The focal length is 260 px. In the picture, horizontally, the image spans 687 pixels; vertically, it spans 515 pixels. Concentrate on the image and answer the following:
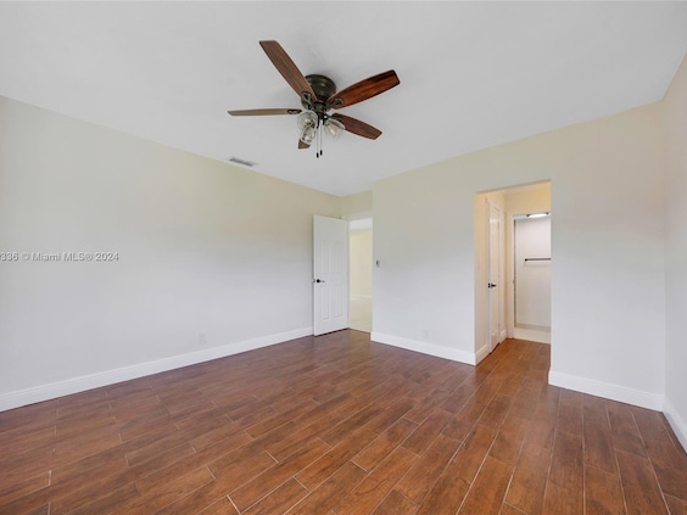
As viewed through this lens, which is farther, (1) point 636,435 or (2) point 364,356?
(2) point 364,356

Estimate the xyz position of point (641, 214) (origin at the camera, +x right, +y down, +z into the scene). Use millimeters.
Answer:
(2643, -377, 2157)

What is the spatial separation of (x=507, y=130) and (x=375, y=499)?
3296 mm

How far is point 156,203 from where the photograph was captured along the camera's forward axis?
3.09m

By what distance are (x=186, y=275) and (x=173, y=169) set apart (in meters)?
1.31

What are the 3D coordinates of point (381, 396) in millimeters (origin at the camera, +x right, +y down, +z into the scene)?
(383, 1345, 2456)

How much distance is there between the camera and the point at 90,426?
2.09m

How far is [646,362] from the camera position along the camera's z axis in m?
2.13

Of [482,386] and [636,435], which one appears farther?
[482,386]

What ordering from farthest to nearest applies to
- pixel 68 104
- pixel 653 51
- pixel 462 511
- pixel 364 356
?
pixel 364 356
pixel 68 104
pixel 653 51
pixel 462 511

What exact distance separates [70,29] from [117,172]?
151cm

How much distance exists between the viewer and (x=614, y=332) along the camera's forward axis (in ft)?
7.44

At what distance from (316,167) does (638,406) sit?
4.25 metres

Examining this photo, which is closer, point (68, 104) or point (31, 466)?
point (31, 466)

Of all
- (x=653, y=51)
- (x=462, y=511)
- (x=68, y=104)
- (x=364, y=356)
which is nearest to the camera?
(x=462, y=511)

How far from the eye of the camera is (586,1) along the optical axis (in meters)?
1.32

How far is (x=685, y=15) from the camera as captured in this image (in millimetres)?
1372

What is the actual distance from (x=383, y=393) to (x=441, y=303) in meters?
1.49

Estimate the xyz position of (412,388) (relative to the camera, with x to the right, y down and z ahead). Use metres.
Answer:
(0.72, 1.35, 2.58)

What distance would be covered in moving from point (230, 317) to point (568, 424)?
3.83 meters

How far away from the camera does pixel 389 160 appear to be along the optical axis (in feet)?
11.2

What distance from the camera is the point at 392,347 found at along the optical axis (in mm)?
3829

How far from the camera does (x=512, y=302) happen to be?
4374 millimetres
